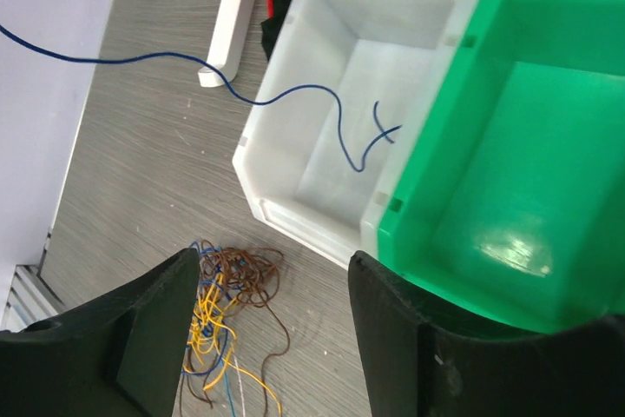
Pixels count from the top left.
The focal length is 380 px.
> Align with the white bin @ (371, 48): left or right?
right
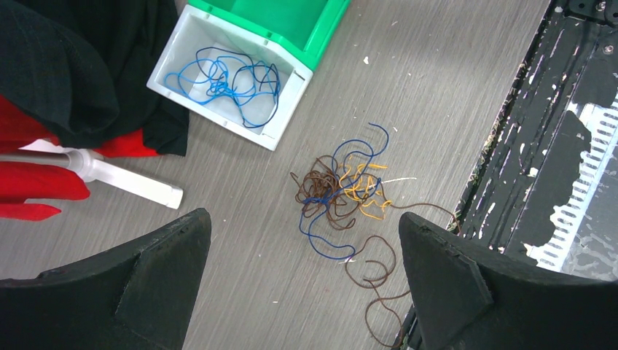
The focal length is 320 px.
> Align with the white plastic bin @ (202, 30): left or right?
left
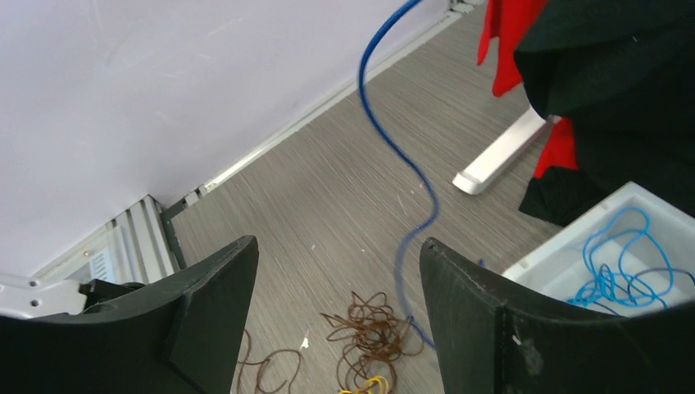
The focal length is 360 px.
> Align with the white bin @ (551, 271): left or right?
right
